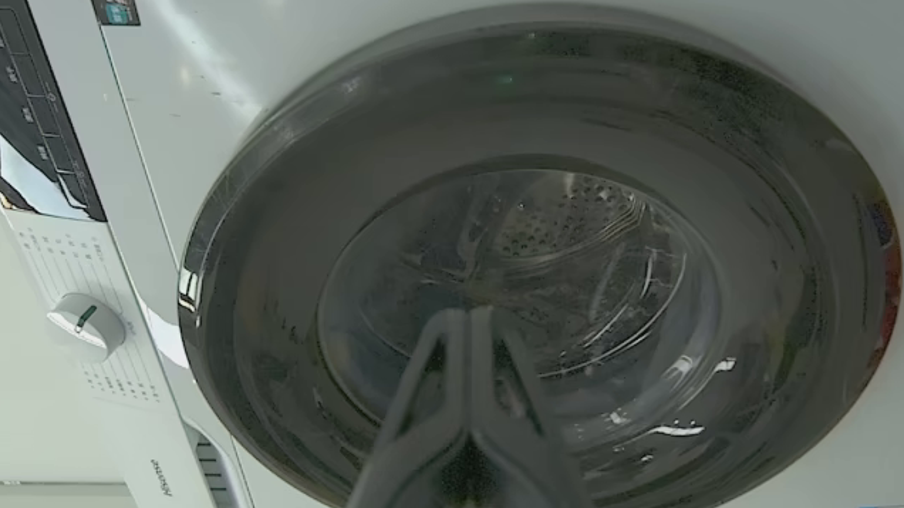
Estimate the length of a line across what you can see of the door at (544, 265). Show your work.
Actual size ≈ 44.0 cm
Edges: (191, 233), (899, 299)
Apparent size = sqrt((899 - 191)^2 + (299 - 233)^2) = 711 px
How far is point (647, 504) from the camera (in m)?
0.61
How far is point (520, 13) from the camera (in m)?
0.36
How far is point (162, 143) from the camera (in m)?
0.43
